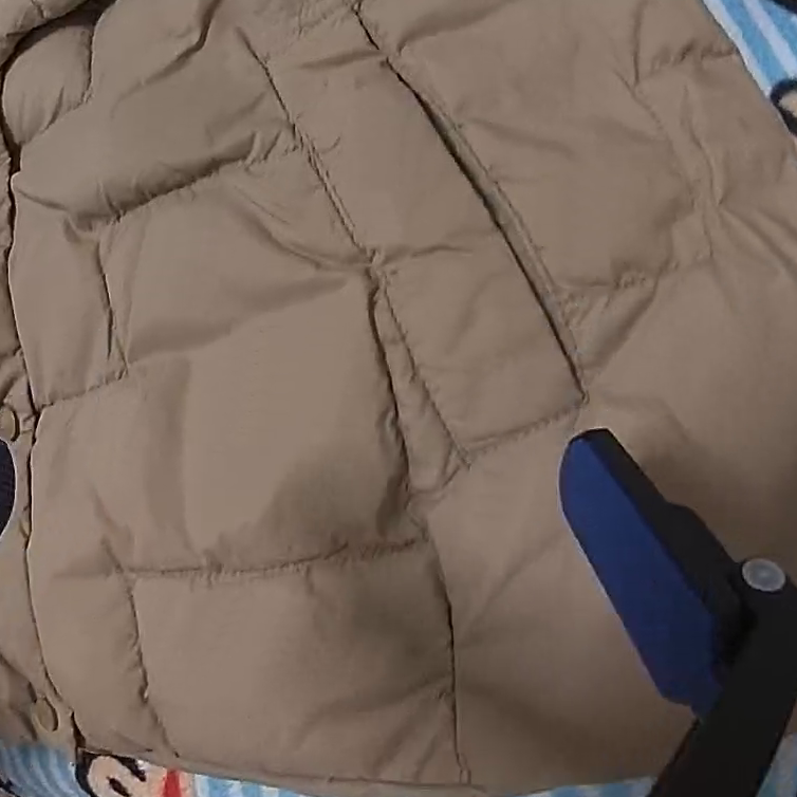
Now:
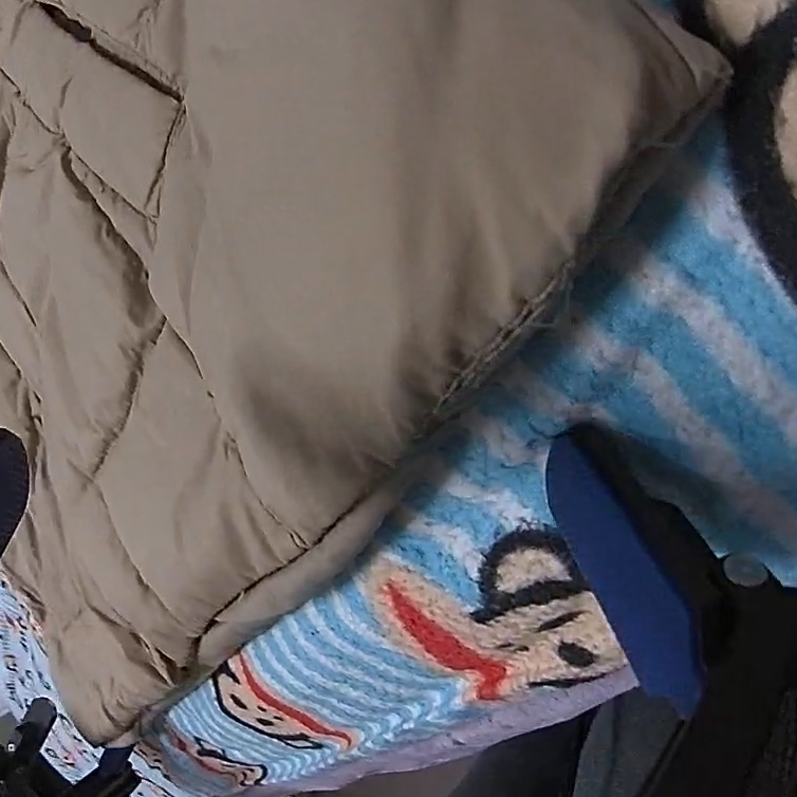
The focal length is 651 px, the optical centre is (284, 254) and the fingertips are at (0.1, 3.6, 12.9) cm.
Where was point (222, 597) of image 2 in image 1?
[257, 765]
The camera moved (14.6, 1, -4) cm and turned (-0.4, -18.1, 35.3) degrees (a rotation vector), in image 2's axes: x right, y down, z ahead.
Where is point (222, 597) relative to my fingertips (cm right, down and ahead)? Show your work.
Match in image 1: (257, 765)
Lens distortion: too large to triangulate
Estimated depth ≈ 16.3 cm
Right of the camera ≈ -1.7 cm
Down from the camera ≈ 9.6 cm
From the fingertips = (right, down, depth) − fingertips = (-1.7, 9.6, 16.3) − (0.1, 3.6, 12.9) = (-1.8, 6.0, 3.4) cm
Would the fingertips close on that exact spot? no
